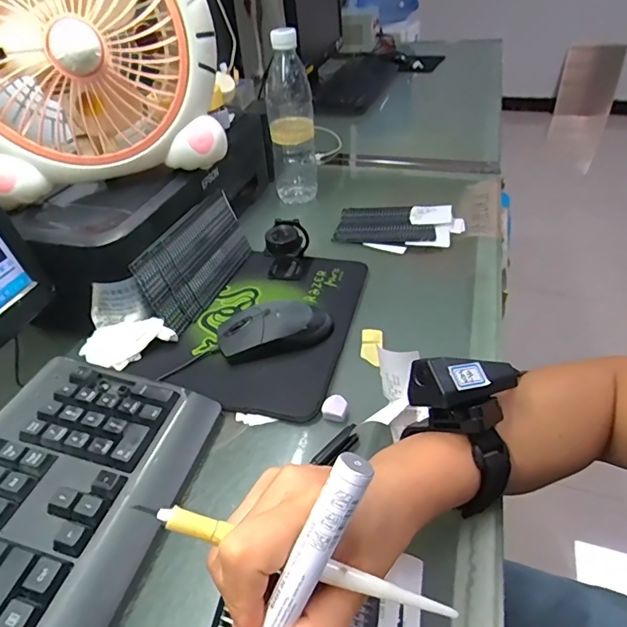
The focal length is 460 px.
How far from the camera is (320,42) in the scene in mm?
1198

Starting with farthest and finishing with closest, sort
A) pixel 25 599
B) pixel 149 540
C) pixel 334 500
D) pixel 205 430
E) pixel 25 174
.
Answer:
pixel 25 174
pixel 205 430
pixel 149 540
pixel 25 599
pixel 334 500

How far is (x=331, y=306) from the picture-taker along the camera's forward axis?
1.639 feet

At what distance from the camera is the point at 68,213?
441mm

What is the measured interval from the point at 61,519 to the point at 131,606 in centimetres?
7.3

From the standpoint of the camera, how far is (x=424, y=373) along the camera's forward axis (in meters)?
0.280

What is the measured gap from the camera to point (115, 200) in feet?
1.508

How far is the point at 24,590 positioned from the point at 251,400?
0.196 meters

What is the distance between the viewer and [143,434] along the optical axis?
1.147ft

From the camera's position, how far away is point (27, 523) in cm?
29.9

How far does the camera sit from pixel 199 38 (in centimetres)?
43.8

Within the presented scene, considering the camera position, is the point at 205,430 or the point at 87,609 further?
the point at 205,430

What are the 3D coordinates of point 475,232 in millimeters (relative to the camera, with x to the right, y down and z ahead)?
(222, -111, 625)

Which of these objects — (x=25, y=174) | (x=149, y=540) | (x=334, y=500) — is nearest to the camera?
(x=334, y=500)

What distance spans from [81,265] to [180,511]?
29.9 cm

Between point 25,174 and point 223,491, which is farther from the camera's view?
point 25,174

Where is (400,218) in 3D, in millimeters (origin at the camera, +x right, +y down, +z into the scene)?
(124, -136, 649)

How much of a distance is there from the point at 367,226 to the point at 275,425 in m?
0.353

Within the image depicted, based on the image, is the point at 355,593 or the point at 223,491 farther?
the point at 223,491

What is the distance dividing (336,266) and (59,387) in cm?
33.0

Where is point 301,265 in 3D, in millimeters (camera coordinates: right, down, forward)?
(-15, -60, 574)

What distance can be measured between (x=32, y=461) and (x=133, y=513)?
8.5 centimetres

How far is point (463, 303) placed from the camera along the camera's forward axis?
0.511 metres
